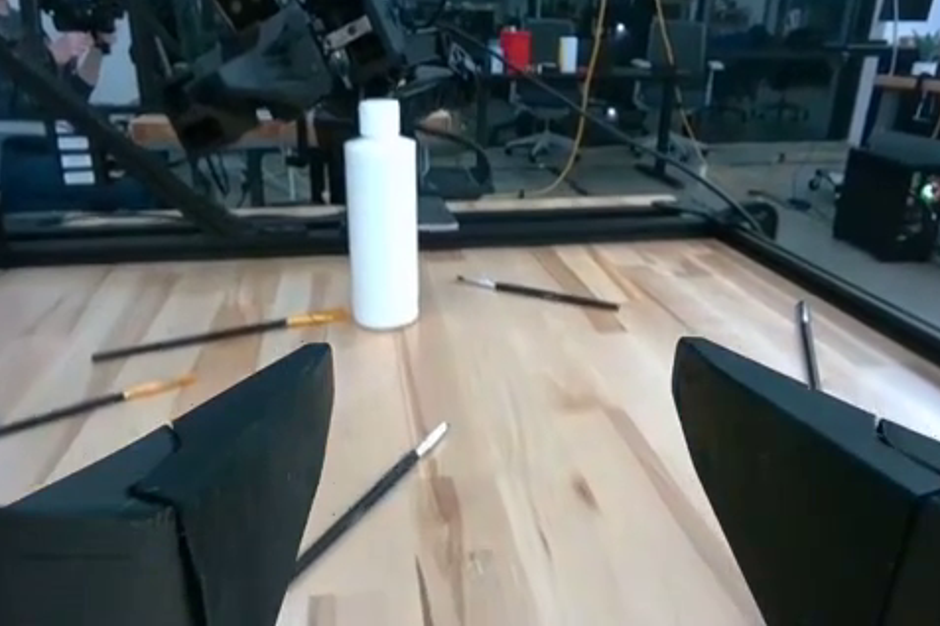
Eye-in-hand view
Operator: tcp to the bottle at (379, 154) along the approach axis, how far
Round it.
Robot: 33 cm.
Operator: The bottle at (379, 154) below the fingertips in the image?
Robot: No.
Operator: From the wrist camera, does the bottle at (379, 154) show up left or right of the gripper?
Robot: Left.
